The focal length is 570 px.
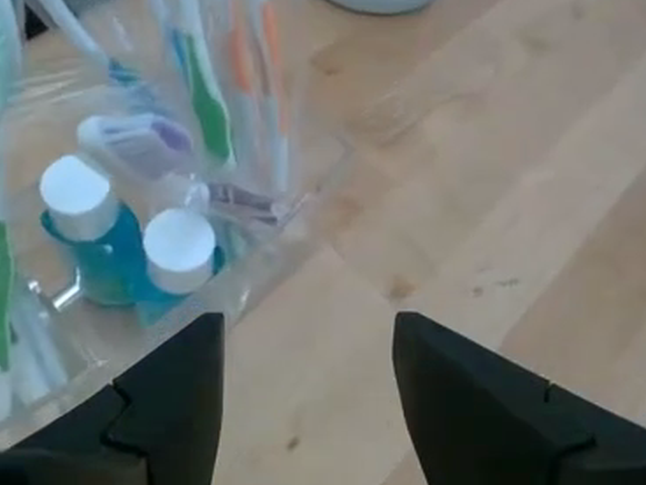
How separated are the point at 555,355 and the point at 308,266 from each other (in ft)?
0.418

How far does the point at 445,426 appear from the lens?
0.283ft

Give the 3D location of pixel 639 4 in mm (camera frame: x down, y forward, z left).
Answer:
(-170, 429, -224)

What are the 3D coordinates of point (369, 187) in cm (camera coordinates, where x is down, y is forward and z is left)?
(-3.0, 31.2, -2.4)

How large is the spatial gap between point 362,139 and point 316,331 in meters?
0.117

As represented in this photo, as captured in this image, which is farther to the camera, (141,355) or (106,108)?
(106,108)

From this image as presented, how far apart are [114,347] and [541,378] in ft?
0.678

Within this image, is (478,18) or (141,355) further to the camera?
(478,18)

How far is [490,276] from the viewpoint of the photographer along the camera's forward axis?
0.303m

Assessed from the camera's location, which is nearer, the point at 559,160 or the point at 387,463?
the point at 387,463

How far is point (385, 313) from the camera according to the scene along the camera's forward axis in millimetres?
282

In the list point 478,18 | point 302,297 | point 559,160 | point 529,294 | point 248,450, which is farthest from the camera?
point 478,18

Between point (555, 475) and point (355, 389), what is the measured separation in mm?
205

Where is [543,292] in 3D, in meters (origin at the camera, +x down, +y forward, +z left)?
(0.025, 0.306, -0.111)

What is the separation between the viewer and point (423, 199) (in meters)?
0.316

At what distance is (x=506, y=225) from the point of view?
12.58 inches

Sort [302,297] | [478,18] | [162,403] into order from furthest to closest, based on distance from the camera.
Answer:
[478,18], [302,297], [162,403]

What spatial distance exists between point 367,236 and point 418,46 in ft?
0.471

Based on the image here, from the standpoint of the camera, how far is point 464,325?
288mm

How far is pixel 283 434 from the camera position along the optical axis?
0.246 metres

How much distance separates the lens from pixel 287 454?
0.798ft

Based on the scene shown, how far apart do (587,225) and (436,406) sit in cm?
27.5

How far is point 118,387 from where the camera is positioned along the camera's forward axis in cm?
7.1
